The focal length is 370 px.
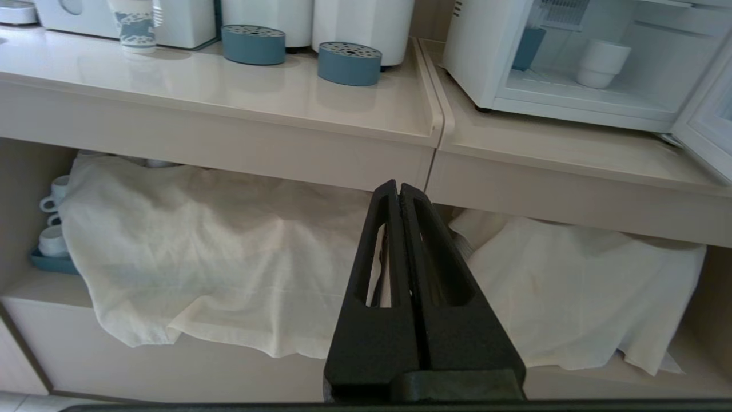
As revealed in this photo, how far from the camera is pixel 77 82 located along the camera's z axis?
512mm

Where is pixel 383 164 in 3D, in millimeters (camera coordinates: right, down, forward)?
(22, -66, 556)

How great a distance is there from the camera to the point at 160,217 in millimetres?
790

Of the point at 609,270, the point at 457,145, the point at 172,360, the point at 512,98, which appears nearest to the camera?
the point at 457,145

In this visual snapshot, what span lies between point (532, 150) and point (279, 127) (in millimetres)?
366

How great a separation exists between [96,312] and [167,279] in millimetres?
146

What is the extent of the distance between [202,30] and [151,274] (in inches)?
20.72

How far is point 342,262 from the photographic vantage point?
2.634 feet

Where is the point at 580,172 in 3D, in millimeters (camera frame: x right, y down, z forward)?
(304, -52, 538)

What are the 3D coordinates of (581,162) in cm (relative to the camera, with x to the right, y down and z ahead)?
(30.6, -6.7, 54.0)

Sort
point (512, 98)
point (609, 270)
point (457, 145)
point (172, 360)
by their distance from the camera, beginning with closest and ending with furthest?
point (457, 145)
point (512, 98)
point (609, 270)
point (172, 360)

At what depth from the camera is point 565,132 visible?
0.636 meters

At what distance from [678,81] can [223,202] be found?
877 millimetres

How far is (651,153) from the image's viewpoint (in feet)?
2.014

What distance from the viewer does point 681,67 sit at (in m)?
0.637

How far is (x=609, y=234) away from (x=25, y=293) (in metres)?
1.228

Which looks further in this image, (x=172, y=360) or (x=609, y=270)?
(x=172, y=360)

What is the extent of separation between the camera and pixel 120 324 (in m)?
0.786

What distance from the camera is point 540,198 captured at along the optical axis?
1.877 feet

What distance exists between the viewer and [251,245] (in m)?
0.780

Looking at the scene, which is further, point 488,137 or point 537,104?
point 537,104

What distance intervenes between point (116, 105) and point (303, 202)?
0.386 metres

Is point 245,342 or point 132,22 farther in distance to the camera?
point 245,342
